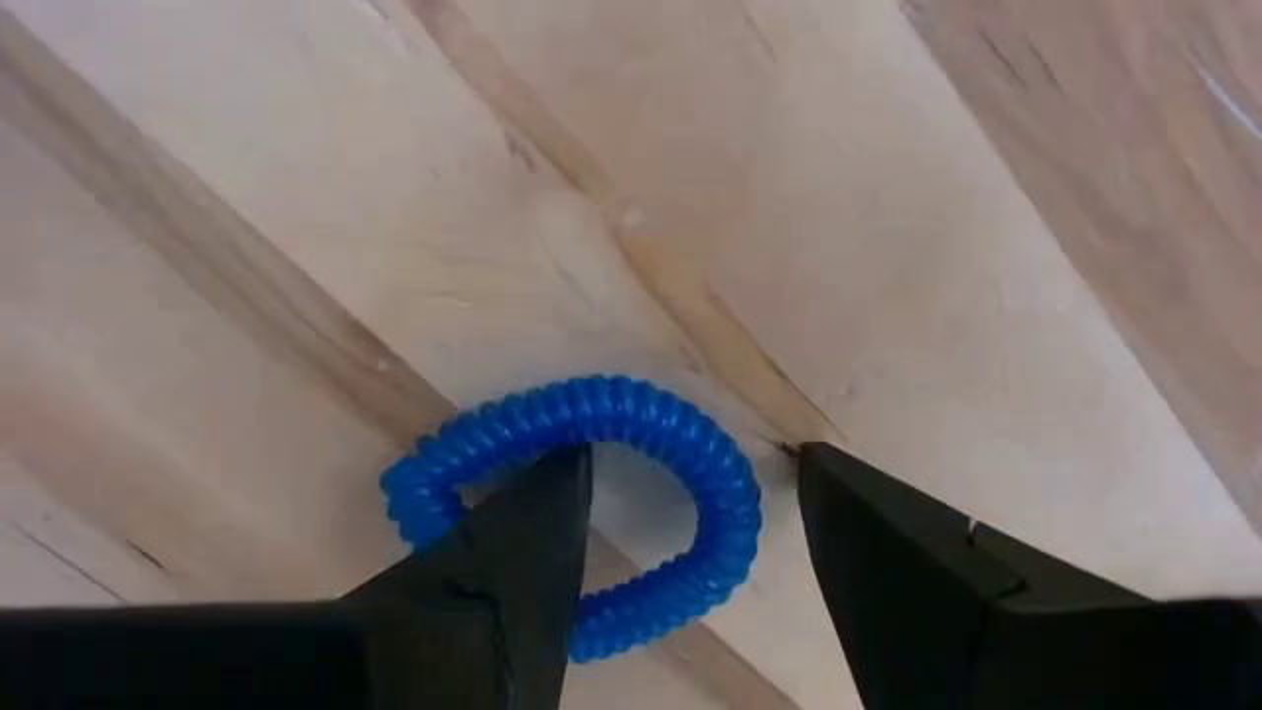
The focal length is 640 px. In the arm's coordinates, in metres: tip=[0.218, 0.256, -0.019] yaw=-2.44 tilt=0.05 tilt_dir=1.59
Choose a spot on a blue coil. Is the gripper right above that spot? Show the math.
Blue coil: at (598, 407)
Where the gripper would land: (705, 462)
Gap right in the image ~ -0.016 m
Gap up in the image ~ 0.018 m
Image right, in the arm's axes = (cos(yaw), sin(yaw)) = (cos(-2.44), sin(-2.44)) = (-0.764, -0.645)
Image up, in the arm's axes = (-sin(yaw), cos(yaw)) = (0.645, -0.764)
Move = gap right * image right + gap up * image up = -0.016 * (-0.764, -0.645) + 0.018 * (0.645, -0.764) = (0.024, -0.003) m
Target = tip + move = (0.218, 0.256) + (0.024, -0.003) = (0.242, 0.253) m
Distance to move = sqrt(0.024**2 + (-0.003)**2) = 0.024 m
Lined up (within 0.02 m)? 0.024 >= 0.02, so no
